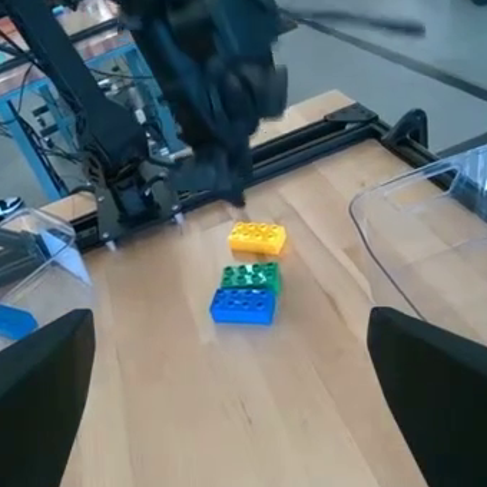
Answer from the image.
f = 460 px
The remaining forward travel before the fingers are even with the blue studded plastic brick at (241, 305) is 34.4 cm.
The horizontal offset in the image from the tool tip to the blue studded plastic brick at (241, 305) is 3.7 cm right.
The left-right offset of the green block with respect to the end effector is 4.9 cm right.
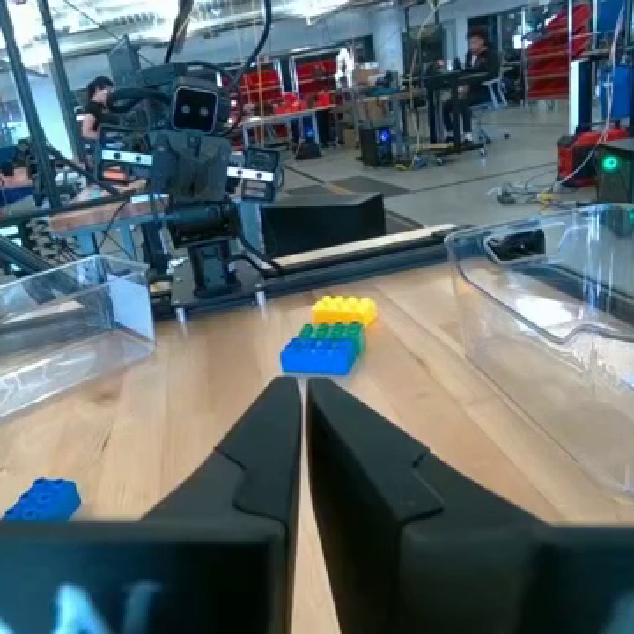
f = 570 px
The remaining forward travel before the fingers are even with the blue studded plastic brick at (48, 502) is 22.0 cm.
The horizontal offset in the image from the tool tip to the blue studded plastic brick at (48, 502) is 14.4 cm left.
